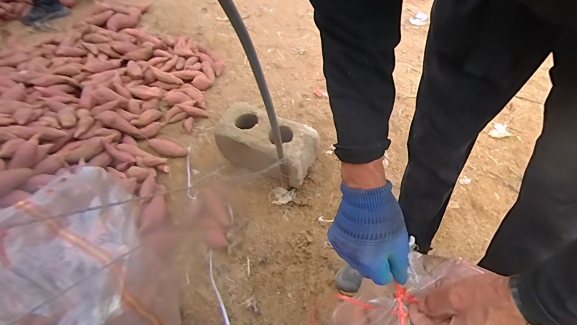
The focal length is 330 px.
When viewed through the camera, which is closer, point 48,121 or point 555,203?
point 555,203

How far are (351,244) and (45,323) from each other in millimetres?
575

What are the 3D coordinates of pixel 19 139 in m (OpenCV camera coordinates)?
(-0.907, -0.079, 1.128)

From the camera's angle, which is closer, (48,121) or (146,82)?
(48,121)

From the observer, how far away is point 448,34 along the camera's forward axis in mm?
532

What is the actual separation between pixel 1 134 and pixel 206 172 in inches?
26.96

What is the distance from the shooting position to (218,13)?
2062mm

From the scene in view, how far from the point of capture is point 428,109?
640 millimetres

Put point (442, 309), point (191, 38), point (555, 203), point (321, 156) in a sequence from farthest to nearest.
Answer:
point (191, 38), point (321, 156), point (555, 203), point (442, 309)

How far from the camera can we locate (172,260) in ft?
3.778

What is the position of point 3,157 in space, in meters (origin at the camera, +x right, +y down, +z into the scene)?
(-0.918, -0.017, 1.079)

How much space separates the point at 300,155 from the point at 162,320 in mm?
612

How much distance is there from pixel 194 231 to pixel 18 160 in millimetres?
610

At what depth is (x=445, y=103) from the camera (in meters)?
0.613

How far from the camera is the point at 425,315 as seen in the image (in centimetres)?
41.7

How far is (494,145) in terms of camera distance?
128.8cm

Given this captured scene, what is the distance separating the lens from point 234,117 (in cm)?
121.8

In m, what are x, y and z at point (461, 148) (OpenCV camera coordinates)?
(0.365, -0.029, 0.673)

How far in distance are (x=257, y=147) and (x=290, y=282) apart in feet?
1.487

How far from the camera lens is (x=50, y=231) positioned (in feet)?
2.116

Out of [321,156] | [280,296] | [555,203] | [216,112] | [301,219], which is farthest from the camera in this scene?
[216,112]

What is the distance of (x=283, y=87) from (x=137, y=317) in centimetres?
116.6
